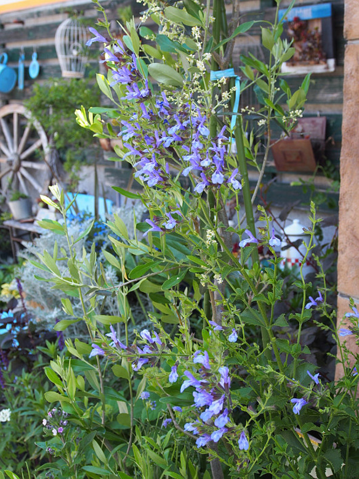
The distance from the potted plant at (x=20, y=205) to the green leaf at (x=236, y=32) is 2.84 m.
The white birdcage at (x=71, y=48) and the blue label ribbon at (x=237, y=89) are 2.18 m apart.
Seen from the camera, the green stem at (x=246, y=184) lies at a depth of 1.31 m.
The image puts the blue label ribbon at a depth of 1.30 m.
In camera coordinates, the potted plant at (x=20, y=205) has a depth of 3.95 m.
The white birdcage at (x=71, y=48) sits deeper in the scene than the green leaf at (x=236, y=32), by 2.08 m.
